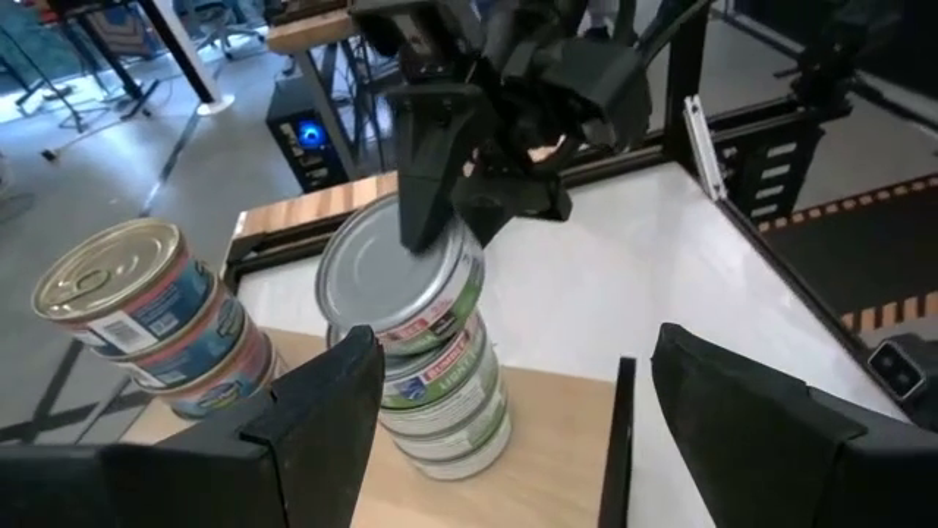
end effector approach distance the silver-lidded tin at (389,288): 11 cm.
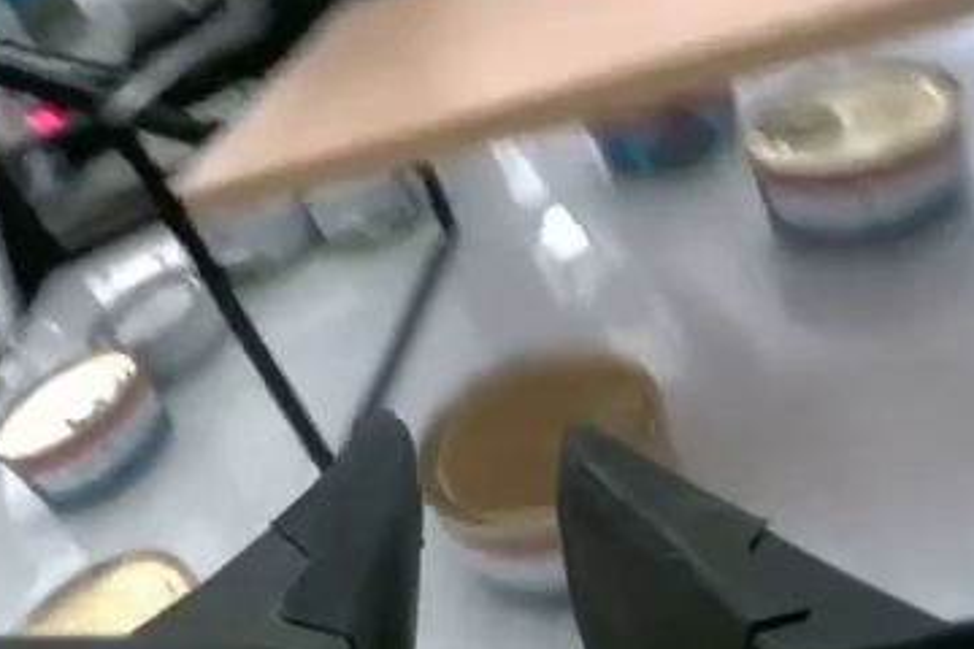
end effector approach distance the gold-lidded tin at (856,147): 24 cm.
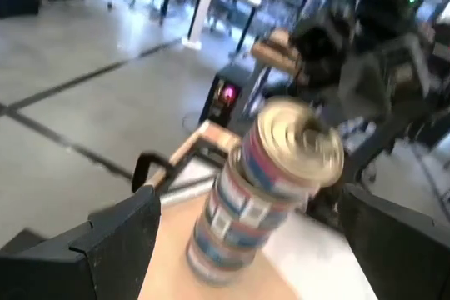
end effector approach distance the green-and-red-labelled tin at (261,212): 11 cm.
